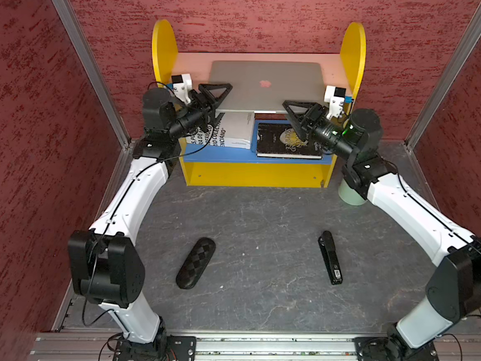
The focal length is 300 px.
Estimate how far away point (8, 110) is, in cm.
68.1
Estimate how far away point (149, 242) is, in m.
0.955
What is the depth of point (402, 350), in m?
0.659
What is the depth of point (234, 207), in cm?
103.7
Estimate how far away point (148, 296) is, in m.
0.847
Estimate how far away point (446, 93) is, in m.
1.054
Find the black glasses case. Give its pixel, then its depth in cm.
(198, 260), 87.5 cm
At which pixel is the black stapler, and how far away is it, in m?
(326, 240), 0.901 m
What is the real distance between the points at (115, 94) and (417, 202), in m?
1.039
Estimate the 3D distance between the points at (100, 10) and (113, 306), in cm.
80.9
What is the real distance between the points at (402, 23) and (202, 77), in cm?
62.0
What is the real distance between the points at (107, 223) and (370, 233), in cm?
79.5
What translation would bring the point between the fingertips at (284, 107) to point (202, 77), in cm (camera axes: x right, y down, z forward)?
-21.2, -10.1, 9.7
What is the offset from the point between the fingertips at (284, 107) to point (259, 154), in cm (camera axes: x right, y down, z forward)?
-5.6, 9.9, 25.9
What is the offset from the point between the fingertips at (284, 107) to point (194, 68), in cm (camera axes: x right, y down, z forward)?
-24.2, -13.5, 12.7
